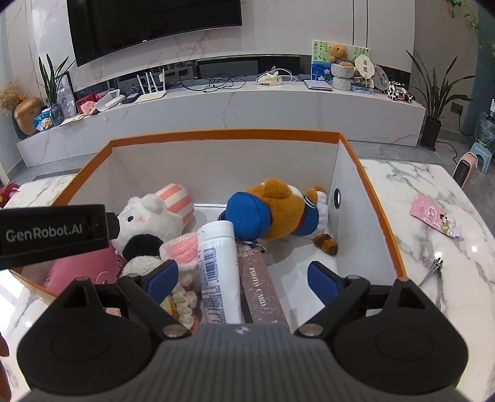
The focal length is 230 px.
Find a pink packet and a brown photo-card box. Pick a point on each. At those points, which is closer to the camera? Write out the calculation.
Pink packet: at (433, 215), depth: about 26.6 cm
Brown photo-card box: at (260, 288), depth: about 17.2 cm
Compare the depths: 17.2 < 26.6
Closer: brown photo-card box
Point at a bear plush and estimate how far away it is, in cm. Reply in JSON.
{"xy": [278, 210], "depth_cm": 20.2}
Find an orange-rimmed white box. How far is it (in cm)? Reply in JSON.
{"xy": [223, 134], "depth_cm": 25.0}
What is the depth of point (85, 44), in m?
1.032
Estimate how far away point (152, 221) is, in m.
0.224
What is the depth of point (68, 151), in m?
1.454
